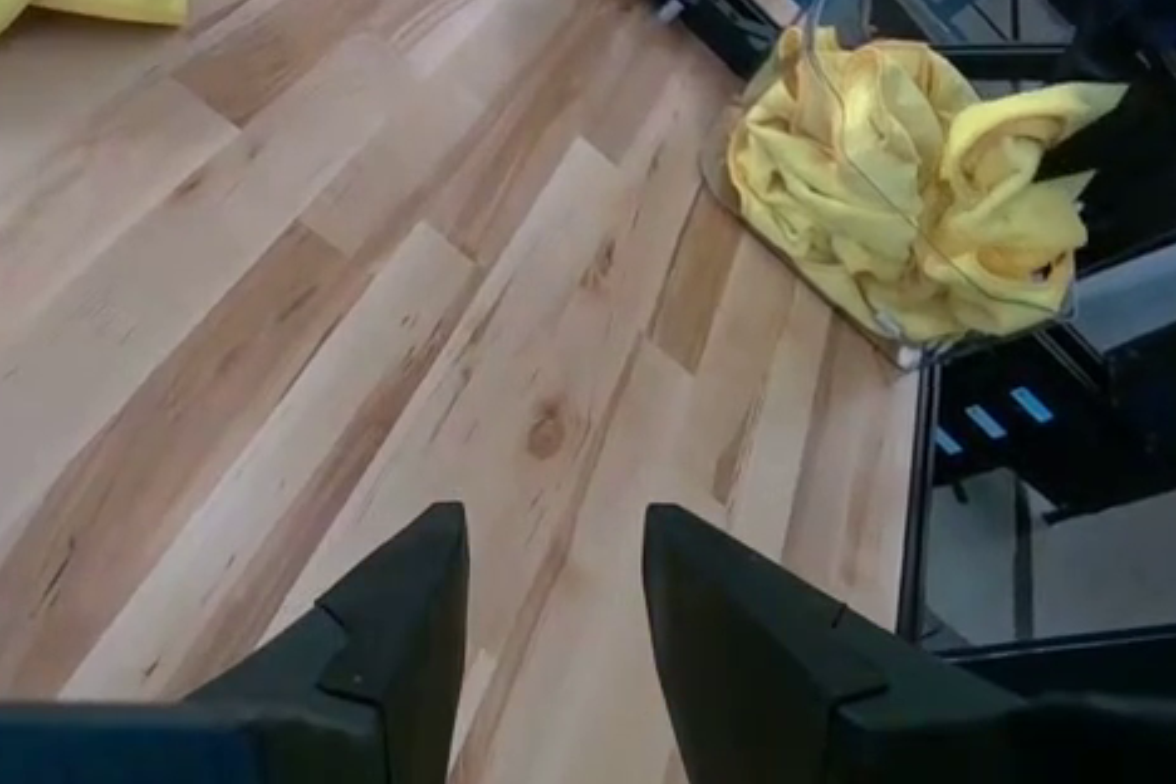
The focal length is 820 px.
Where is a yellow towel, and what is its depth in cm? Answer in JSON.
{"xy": [883, 167], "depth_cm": 49.2}
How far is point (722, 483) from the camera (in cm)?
44.8
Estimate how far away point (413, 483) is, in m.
0.346
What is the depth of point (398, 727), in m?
0.060
